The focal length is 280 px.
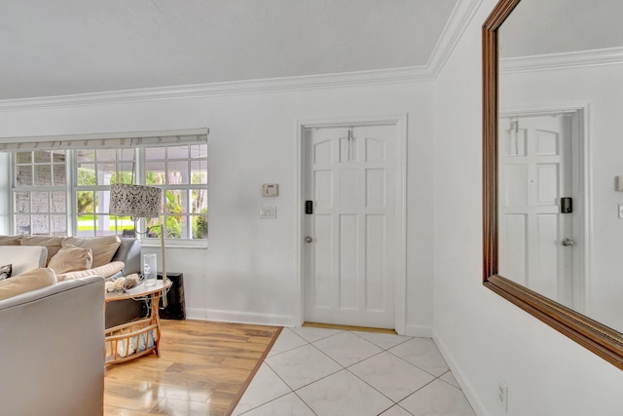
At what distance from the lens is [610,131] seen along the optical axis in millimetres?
708

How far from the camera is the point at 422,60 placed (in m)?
2.26

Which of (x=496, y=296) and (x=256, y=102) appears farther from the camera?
(x=256, y=102)

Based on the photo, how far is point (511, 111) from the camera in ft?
3.87

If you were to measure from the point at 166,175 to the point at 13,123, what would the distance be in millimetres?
1844

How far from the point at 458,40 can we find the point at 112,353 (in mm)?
3117

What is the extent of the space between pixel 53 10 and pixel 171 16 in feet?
2.17

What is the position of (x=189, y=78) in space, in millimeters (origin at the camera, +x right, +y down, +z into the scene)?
(-1113, -1180, 2572)

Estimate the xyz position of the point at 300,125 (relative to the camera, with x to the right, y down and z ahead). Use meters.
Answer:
(-0.10, -0.76, 2.58)

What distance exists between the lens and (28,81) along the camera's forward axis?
2607mm

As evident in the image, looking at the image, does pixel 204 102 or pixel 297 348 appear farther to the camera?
pixel 204 102

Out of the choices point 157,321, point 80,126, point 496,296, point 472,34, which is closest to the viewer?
point 496,296

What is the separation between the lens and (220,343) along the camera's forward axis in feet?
7.68

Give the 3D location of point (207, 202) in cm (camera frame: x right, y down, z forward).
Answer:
(-103, -6, 280)

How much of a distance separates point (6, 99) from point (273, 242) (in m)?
3.32

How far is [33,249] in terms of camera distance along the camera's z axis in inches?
88.2

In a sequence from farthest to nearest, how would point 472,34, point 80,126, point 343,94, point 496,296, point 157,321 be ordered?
point 80,126 → point 343,94 → point 157,321 → point 472,34 → point 496,296

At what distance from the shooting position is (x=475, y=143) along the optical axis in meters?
1.56

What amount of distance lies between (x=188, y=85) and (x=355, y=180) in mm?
1843

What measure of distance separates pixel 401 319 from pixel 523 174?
1.75 metres

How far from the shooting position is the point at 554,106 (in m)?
0.93

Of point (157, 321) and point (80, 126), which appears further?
point (80, 126)

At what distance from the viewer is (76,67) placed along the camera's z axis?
2.35 meters
